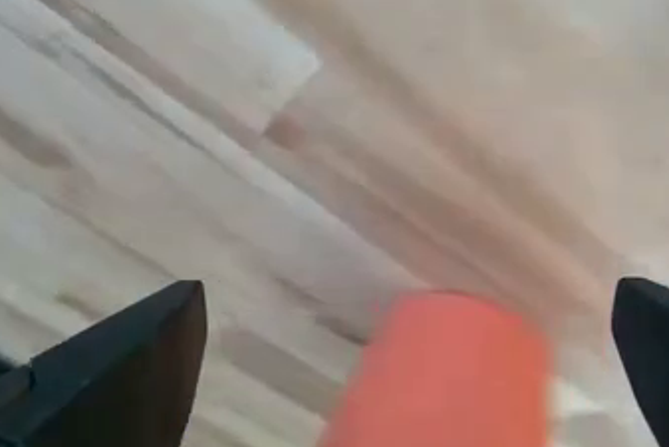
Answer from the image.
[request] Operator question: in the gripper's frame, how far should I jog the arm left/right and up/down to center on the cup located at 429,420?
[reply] 6 millimetres right and 48 millimetres down.
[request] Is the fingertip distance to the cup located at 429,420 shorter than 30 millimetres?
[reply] No.
